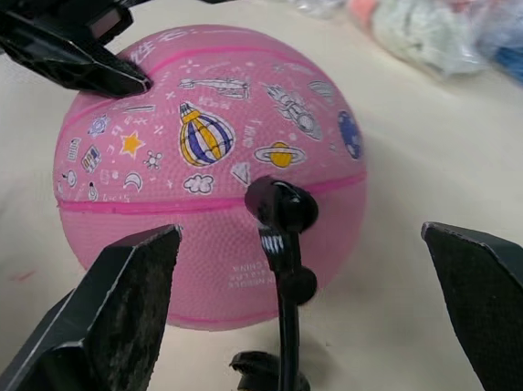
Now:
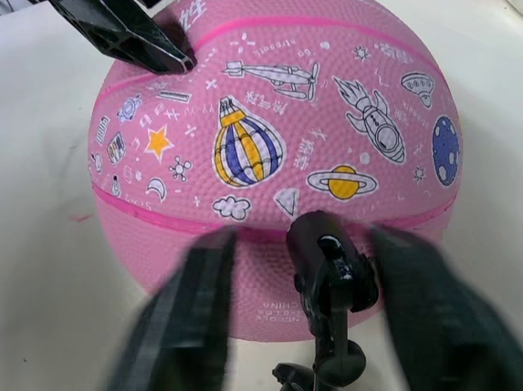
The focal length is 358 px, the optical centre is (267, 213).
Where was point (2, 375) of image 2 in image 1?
out of view
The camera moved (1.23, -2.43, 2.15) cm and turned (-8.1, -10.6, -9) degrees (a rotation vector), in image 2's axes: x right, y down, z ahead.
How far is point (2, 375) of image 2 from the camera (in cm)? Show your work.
In image 1: out of view, so can't triangulate
Depth by eye ≈ 24.4 cm
